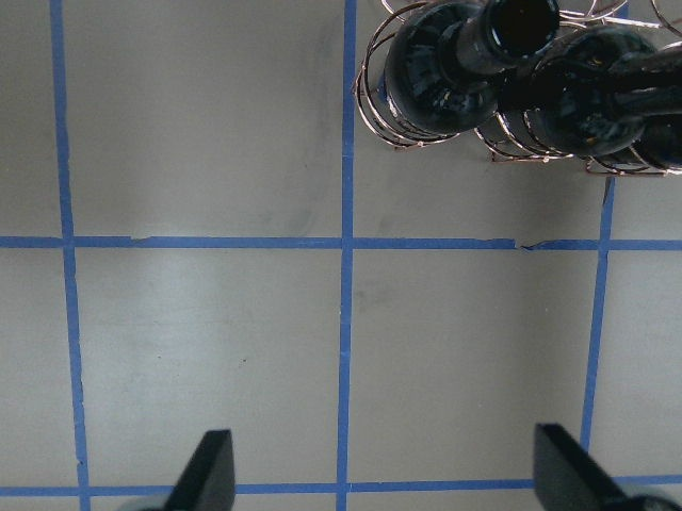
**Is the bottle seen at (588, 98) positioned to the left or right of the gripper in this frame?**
right

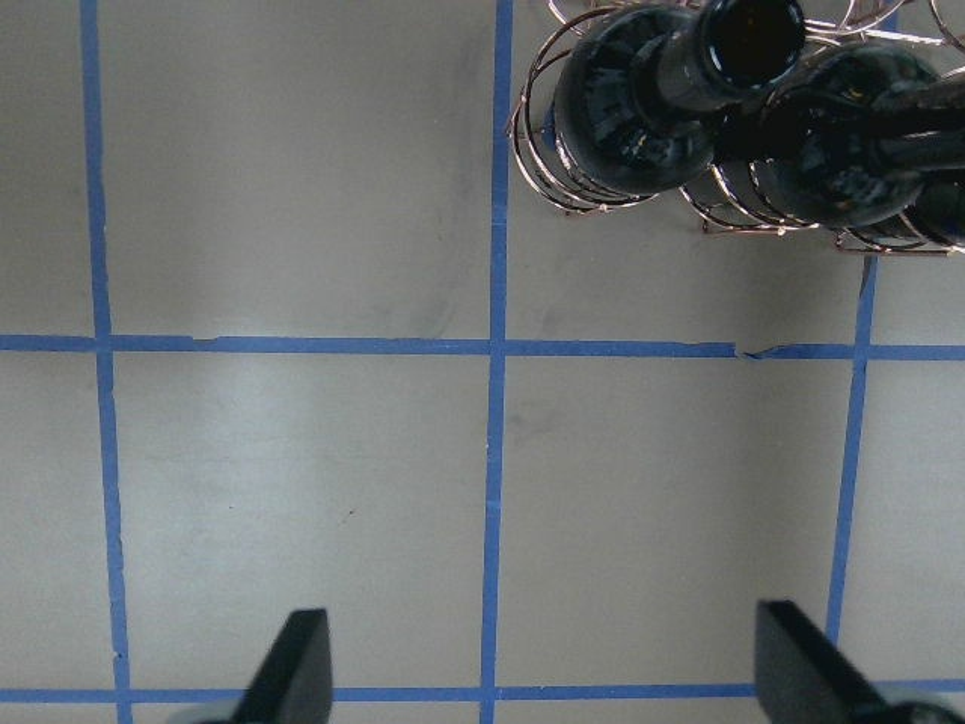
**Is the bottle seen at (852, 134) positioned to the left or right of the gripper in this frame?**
right

